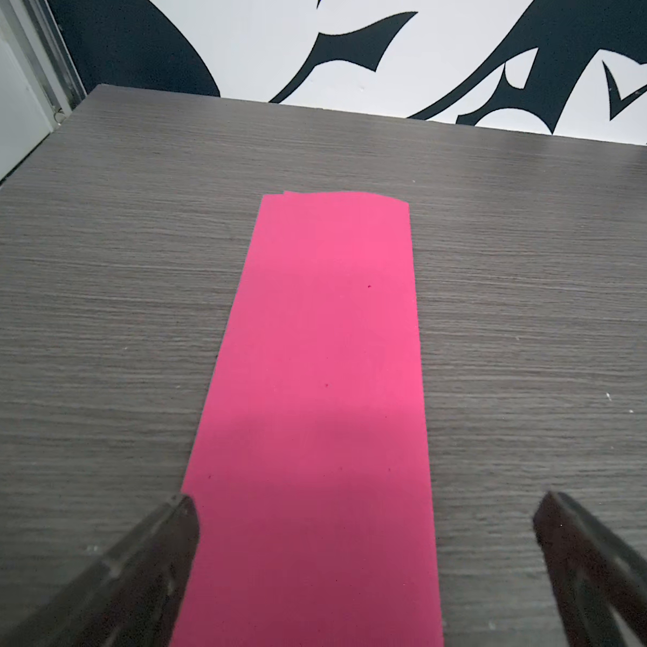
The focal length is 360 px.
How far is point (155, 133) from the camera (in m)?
0.314
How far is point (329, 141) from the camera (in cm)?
34.1
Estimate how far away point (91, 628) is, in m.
0.062
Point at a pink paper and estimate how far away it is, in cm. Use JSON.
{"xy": [306, 481], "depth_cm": 15.3}
